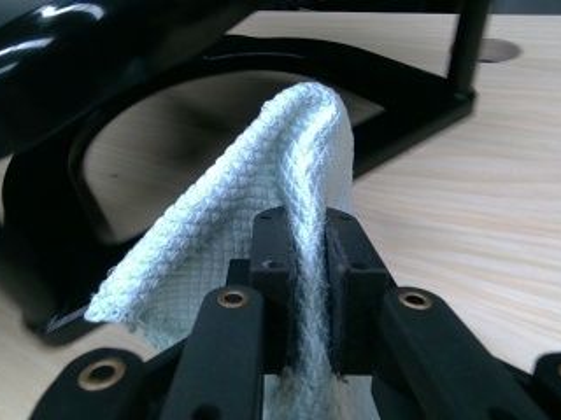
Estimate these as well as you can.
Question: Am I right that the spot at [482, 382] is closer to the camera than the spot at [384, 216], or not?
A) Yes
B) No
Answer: A

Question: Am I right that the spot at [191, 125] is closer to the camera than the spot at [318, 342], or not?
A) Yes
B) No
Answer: B

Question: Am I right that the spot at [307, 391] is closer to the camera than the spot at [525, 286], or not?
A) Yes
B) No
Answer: A

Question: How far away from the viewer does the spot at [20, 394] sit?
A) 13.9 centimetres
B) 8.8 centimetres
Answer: A

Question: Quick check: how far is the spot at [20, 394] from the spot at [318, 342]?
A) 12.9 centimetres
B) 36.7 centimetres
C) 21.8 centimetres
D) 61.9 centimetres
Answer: A

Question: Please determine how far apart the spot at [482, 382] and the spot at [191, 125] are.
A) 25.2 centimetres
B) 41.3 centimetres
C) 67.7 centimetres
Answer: A

